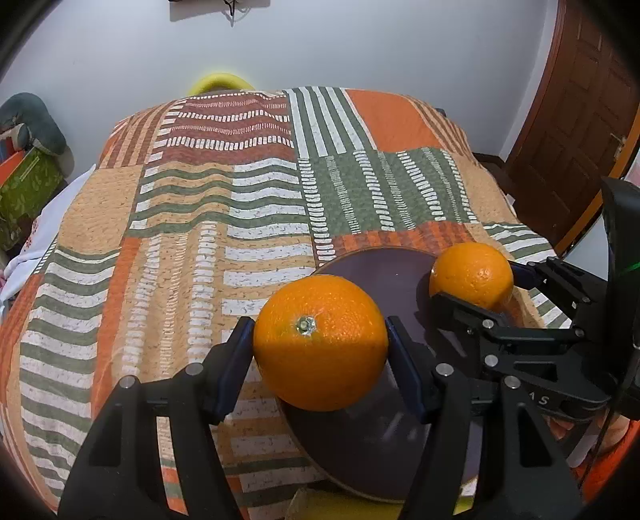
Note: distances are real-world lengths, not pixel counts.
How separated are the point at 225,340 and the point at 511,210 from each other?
1.446 feet

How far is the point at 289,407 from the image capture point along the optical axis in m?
0.114

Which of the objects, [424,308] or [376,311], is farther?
[424,308]

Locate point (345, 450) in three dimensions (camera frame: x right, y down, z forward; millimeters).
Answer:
(14, 105, 104)

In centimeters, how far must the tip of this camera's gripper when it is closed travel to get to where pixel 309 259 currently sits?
8.1

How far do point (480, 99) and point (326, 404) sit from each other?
184.7 cm

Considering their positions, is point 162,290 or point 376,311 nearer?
point 376,311

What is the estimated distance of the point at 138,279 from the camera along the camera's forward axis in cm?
16.3

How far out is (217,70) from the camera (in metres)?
0.752

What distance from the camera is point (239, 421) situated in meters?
0.117

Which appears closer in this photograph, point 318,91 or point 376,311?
point 376,311

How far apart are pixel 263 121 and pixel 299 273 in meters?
0.238

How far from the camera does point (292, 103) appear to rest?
0.346 meters

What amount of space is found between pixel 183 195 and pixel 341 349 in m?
0.225

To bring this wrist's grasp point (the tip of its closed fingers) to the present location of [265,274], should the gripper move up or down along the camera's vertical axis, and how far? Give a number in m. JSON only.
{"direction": "up", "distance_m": 0.022}

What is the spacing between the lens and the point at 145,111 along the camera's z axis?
29.9 centimetres

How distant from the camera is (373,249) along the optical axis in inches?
7.90

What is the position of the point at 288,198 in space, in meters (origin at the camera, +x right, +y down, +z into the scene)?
(-0.033, -0.060, 0.243)

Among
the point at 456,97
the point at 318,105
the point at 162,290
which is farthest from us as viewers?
the point at 456,97

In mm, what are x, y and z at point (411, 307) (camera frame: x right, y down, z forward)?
(68, 37, 174)

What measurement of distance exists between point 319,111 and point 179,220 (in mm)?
270

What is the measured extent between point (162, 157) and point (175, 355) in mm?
231

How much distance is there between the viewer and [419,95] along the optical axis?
42.39 inches

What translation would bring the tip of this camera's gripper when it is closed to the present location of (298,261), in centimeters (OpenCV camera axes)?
(-1.8, -3.2, 7.0)

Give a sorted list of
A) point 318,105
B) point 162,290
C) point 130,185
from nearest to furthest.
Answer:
point 162,290 < point 130,185 < point 318,105

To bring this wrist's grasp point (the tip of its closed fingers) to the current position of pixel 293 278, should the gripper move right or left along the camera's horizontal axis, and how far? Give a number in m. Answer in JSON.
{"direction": "left", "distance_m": 0.021}

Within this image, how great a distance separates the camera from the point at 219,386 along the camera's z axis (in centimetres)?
6.5
